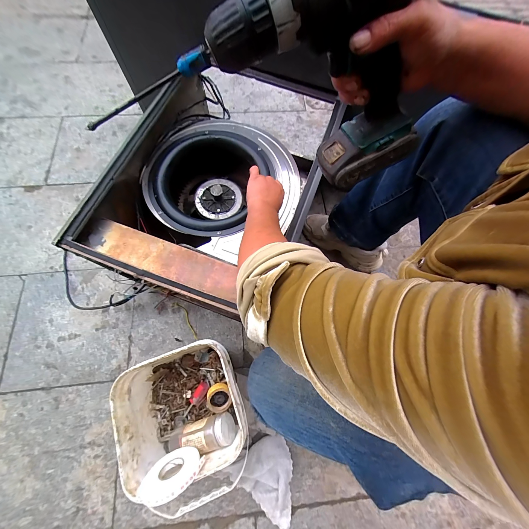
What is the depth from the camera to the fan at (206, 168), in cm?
59.0
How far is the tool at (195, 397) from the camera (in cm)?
48.9
